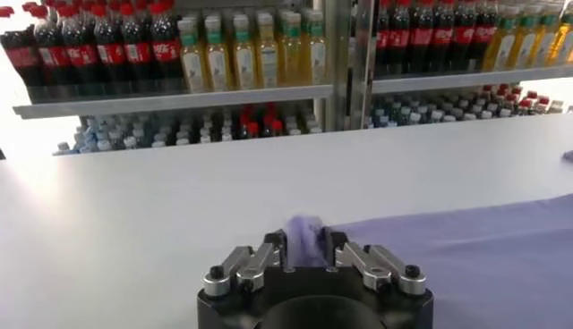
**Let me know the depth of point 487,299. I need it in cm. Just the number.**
18.3

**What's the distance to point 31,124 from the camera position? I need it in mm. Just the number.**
1173

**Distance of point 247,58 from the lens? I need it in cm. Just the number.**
83.5

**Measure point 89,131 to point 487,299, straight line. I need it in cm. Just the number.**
116.7

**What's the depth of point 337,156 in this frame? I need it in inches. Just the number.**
13.7

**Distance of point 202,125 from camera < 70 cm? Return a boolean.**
False

